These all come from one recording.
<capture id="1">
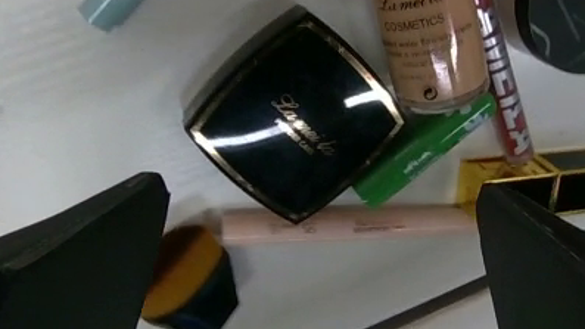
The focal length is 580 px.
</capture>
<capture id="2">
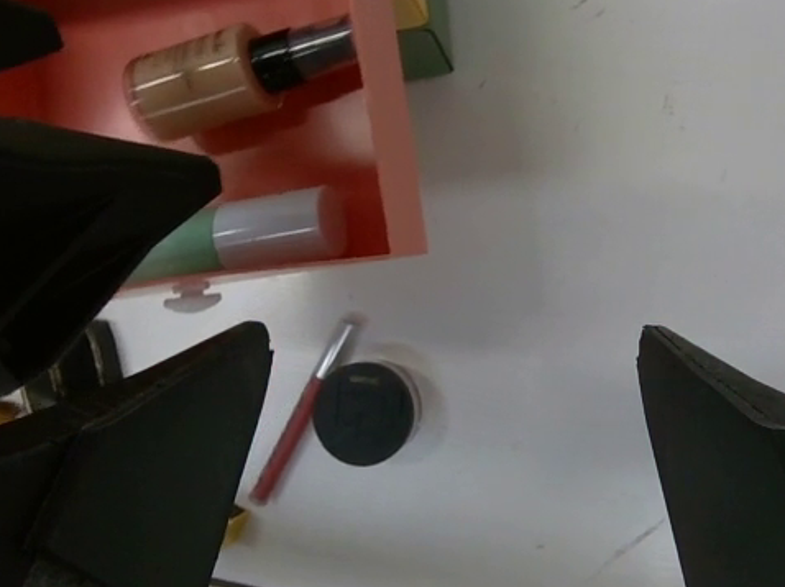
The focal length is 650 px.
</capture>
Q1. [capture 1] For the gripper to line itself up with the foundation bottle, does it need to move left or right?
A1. right

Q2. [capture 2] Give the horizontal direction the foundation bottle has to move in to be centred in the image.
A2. right

